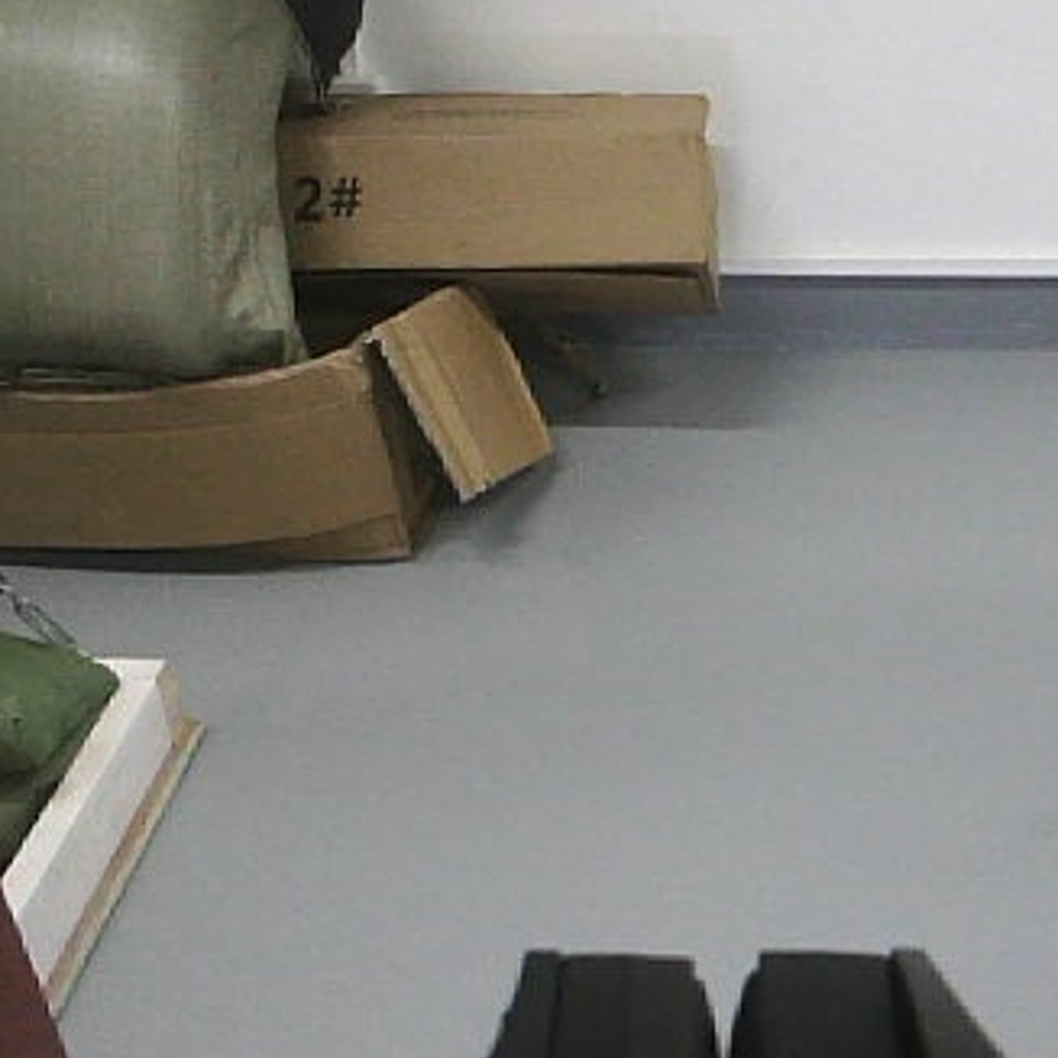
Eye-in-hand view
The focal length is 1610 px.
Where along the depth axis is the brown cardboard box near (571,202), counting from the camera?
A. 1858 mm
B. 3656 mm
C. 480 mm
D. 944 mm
A.

